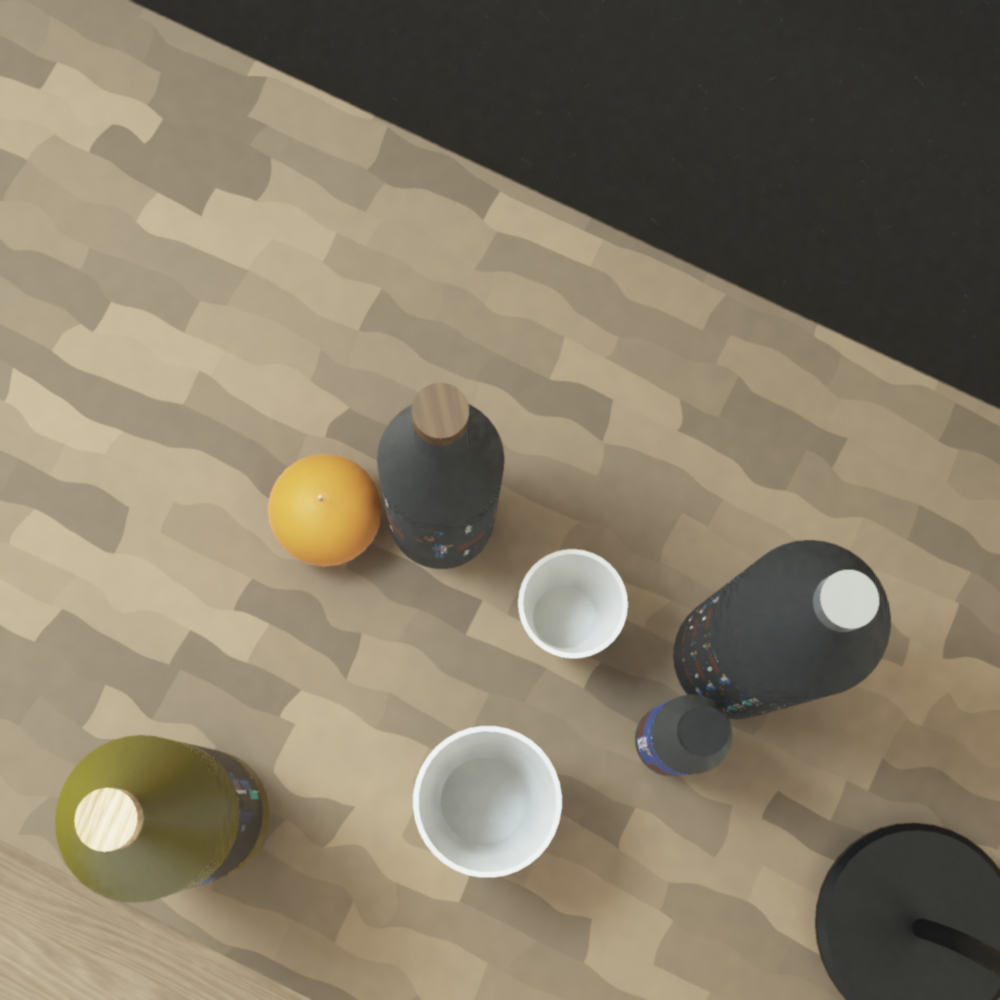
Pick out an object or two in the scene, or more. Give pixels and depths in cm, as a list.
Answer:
- bottle [158,817]: 77.0 cm

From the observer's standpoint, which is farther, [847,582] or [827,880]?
[827,880]

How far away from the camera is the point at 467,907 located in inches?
40.81

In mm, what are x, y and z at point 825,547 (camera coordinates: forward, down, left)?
(846, 26, -181)

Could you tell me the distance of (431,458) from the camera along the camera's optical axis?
2.752 ft

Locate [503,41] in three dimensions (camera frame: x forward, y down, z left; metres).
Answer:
(1.384, -0.417, -0.003)

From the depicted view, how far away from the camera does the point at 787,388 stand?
3.663ft

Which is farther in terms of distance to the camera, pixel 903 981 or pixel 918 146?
pixel 918 146

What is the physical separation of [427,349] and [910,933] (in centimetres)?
52.8

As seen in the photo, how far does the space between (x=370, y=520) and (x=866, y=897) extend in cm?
42.2

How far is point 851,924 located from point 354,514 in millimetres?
434

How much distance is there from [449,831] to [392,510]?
237 millimetres

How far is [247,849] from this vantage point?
3.183ft

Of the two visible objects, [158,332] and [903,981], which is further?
[158,332]

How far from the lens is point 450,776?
1049 mm

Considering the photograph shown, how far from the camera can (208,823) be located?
80.6 cm

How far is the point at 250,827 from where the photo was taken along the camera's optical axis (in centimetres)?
94.6

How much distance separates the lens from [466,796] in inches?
41.22
